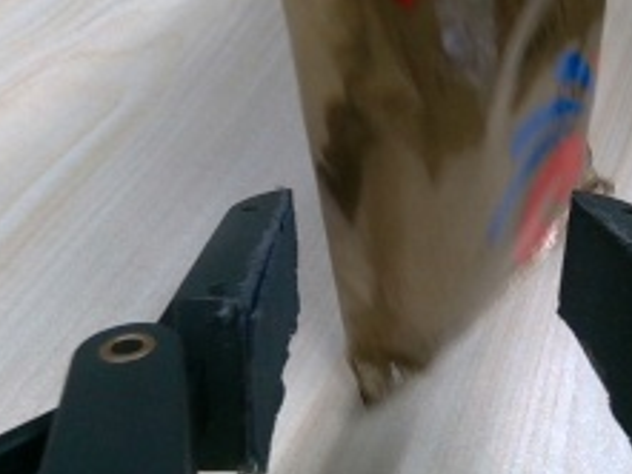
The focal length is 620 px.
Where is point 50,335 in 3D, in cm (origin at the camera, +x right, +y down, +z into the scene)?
(-6.1, 2.3, 15.1)

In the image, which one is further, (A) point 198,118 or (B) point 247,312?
(A) point 198,118

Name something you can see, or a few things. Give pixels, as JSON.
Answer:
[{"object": "packet", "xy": [458, 98]}]

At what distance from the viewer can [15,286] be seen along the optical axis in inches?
6.19

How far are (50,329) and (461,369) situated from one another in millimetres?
99

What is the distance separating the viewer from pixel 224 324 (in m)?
0.07

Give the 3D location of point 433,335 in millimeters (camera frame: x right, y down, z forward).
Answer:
(27, 22, 141)

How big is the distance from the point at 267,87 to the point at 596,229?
5.15 inches

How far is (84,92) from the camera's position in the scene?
0.622ft

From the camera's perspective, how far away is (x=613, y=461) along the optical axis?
14.4cm

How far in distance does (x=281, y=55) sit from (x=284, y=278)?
0.431 ft

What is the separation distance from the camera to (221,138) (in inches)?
7.26

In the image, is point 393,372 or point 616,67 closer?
point 393,372

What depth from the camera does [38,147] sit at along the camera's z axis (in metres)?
0.18

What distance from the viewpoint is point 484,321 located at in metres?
0.16

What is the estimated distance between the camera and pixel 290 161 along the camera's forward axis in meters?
0.18

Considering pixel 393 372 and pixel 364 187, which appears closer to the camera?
pixel 364 187

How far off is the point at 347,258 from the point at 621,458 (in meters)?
0.09
